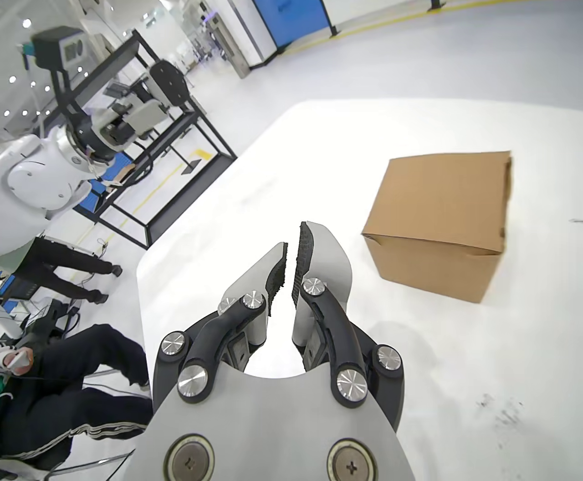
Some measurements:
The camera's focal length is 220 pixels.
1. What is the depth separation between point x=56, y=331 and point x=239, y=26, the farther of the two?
About 1097 millimeters.
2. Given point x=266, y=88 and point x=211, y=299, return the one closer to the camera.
Point x=211, y=299.
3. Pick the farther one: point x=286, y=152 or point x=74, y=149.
Point x=286, y=152.
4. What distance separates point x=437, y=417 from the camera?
About 142 millimeters.
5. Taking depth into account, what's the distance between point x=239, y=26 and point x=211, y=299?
About 4307 millimeters.
